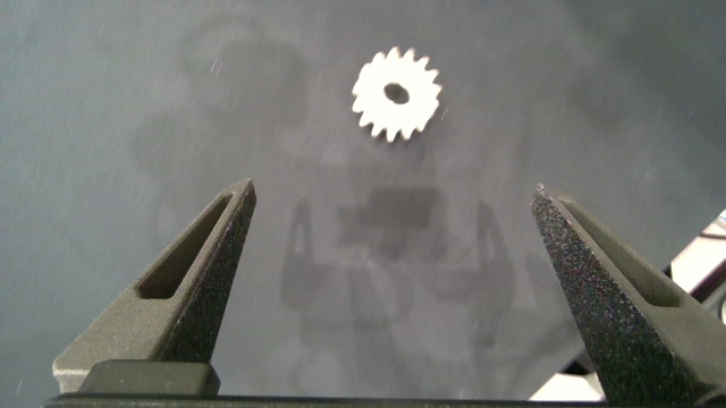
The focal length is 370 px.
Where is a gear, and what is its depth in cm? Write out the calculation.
Position in the image: (397, 91)
Edges: (359, 73), (432, 115)
Size in pixels = sqrt((432 - 359)^2 + (115 - 73)^2) = 84 px
Real size ≈ 4.2 cm
Depth = focal length * real size / size in pixels = 370 * 4.2 / 84 = 18.5 cm
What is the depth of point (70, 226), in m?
0.208
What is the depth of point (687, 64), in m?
0.203
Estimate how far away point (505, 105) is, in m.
0.205
